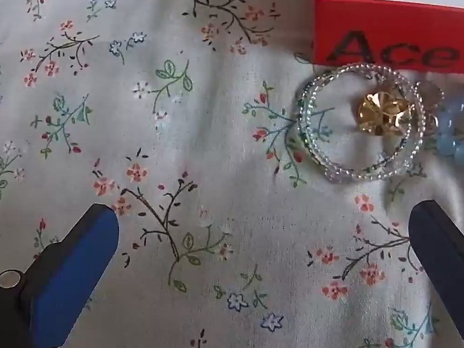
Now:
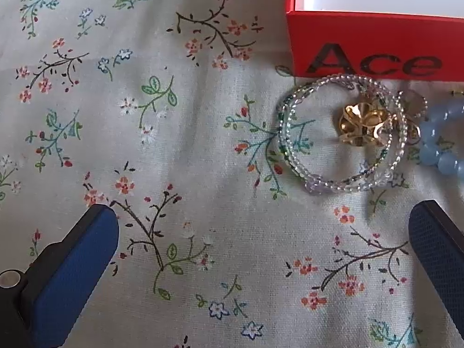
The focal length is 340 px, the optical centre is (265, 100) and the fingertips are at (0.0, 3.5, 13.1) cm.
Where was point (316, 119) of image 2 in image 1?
[335, 107]
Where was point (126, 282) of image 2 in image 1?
[139, 273]
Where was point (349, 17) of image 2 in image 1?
[374, 4]
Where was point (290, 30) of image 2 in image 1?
[316, 16]
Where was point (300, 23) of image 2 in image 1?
[326, 9]
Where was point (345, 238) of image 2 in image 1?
[366, 226]
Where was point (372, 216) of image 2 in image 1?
[391, 205]
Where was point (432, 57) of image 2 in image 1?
[450, 48]
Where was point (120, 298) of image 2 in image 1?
[133, 290]
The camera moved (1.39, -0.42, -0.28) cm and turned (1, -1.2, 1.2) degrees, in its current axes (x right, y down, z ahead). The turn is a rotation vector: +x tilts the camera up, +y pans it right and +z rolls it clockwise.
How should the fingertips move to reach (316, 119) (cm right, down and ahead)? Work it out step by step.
Match in image 1: (335, 107)
Lens distortion: small
Without the rotation = (335, 107) rotated by (-1, 1.2, -1.2) degrees = (343, 111)
Disparity in x = 343 - 316 = 27 px
Pixels from centre = 343 - 265 = 78 px
Depth = (focal length * move right - pixels from centre * move ahead) / disparity = (340 * 1.39 - 78 * (-0.28)) / 27 = (472.6 - (-21.84)) / 27 = 494.44 / 27 = 18.3 cm
Right of the camera = (x - centre x) * depth / focal length = (316 - 265) * 18.3 / 340 = 2.7 cm
Down from the camera = (y - centre y) * depth / focal length = (119 - 100) * 18.3 / 340 = 1.0 cm
Offset = (right, down, depth) - fingertips = (2.7, 1.0, 18.3) - (0.0, 3.5, 13.1) = (2.7, -2.5, 5.2) cm
Would closing now pinch that exact spot? no
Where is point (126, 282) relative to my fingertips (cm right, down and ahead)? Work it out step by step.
Match in image 1: (139, 273)
Lens distortion: too large to triangulate
Depth by eye: about 14.4 cm
Right of the camera: about -7.1 cm
Down from the camera: about 9.2 cm
Offset = (right, down, depth) - fingertips = (-7.1, 9.2, 14.4) - (0.0, 3.5, 13.1) = (-7.1, 5.7, 1.3) cm
Would closing now pinch that exact spot? no
